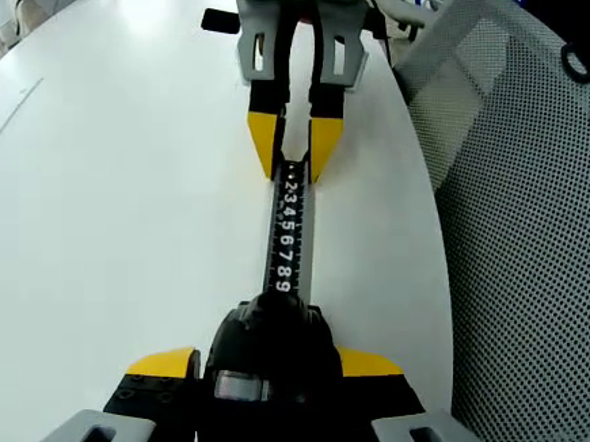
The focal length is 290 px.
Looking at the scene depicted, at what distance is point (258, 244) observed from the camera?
7.49 inches

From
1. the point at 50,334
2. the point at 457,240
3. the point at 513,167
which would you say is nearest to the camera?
the point at 50,334

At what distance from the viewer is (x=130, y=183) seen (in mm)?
211

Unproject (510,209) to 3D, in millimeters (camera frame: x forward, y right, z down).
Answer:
(173, 164, -8)

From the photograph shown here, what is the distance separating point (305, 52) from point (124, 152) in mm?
245

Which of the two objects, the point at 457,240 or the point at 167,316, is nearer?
the point at 167,316

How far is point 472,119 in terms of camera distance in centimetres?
21.7

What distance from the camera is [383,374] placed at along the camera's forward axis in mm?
85

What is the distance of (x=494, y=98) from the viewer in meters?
0.19

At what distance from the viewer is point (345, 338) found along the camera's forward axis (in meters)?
0.16

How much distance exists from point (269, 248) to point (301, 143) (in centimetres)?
10.0

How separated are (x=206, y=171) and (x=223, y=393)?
17.8 cm

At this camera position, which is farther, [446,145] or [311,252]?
[446,145]

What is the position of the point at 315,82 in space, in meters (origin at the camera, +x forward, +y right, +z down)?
(0.174, 0.015, -0.091)

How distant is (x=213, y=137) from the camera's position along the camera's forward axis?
238 mm

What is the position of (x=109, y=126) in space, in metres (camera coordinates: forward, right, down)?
(0.248, -0.196, -0.101)

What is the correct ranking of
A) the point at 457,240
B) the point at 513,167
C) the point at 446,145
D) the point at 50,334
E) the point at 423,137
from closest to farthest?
the point at 50,334 → the point at 513,167 → the point at 457,240 → the point at 446,145 → the point at 423,137

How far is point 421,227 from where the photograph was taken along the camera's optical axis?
7.91 inches

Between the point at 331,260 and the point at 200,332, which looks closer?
the point at 200,332

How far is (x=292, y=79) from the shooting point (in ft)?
0.93

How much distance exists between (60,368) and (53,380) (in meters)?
0.01

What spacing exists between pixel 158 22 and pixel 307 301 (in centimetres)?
54.4

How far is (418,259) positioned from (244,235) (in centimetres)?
12.2
